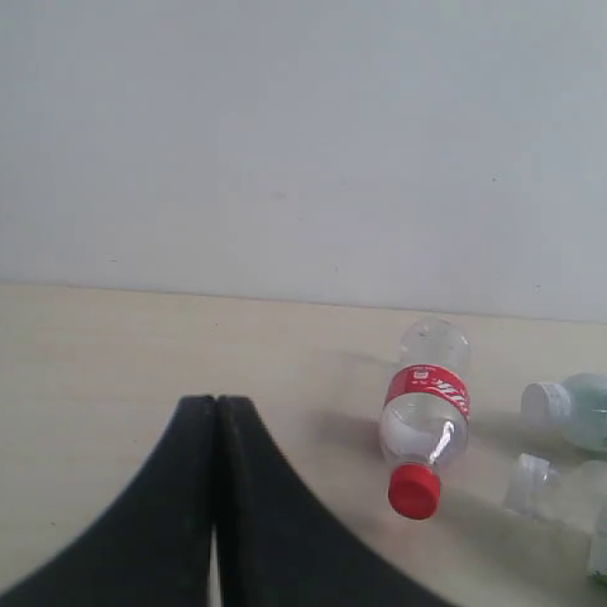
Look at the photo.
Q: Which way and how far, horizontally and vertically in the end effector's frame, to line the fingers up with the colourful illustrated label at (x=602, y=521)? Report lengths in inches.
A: Shift 10.5 in to the right and 9.4 in down.
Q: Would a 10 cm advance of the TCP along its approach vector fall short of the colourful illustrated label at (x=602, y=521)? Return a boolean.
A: True
